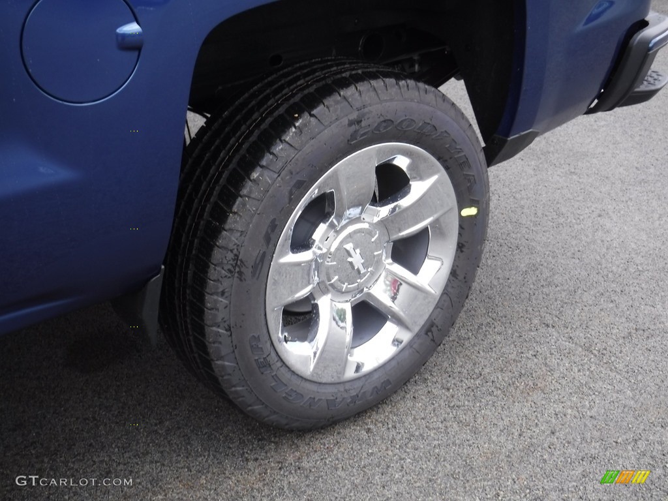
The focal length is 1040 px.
The vector from the black rubber tire at (259, 206) to the chrome alloy wheel at (362, 263) has a length of 0.3 m.
As far as I can tell, the wheel spoke at (417, 207) is 2.3 m from the camera.
From the viewpoint of this photo, the wheel center cap at (353, 259) is 2.2 m away.
Ranking the surface at (95, 251) and the chrome alloy wheel at (362, 263) by depth, the farther comes out as the chrome alloy wheel at (362, 263).
Of the black rubber tire at (259, 206) and the surface at (23, 339), the camera is closer to the black rubber tire at (259, 206).
In terms of distance to the camera, between the surface at (319, 145) and the surface at (468, 428) the larger belongs to the surface at (468, 428).
